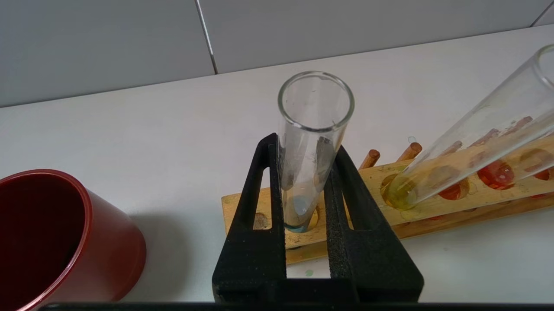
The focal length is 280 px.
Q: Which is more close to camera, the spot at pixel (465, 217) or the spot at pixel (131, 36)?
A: the spot at pixel (465, 217)
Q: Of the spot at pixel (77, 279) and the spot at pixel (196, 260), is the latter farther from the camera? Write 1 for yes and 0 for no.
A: 1
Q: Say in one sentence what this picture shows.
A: A black gripper is around a clear test tube at a wooden rack on a white surface, with a red cup to the left and another tube leaning at the right.
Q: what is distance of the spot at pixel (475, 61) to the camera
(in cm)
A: 33.5 cm
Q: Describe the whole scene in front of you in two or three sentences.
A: Your black gripper's jaws are around a clear tube at a wooden rack with pegs and round holes, standing on a white surface. Another clear tube with a little yellowish liquid leans over the rack on the right, and a dark red cup is on the left. Behind the surface is a grey panelled backdrop.
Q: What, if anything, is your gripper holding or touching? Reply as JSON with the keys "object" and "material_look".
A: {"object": "test tube", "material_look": "clear and transparent"}
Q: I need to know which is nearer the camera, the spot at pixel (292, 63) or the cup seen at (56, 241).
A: the cup seen at (56, 241)
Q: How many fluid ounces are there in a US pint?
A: A US pint has 16 US fluid ounces.
